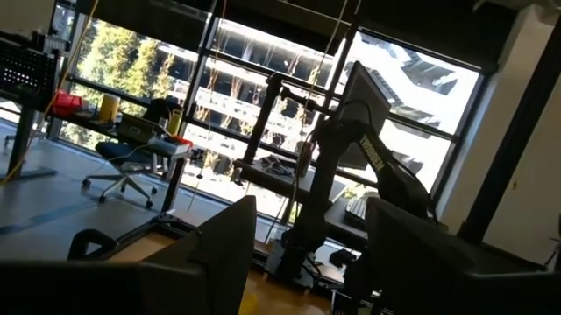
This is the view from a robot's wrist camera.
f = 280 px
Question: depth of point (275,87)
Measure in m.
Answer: 1.20

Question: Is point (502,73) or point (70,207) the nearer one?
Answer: point (70,207)

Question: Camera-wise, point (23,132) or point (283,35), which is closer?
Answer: point (23,132)

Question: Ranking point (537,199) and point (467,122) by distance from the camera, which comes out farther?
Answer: point (467,122)

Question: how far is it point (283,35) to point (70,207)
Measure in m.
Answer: 2.71

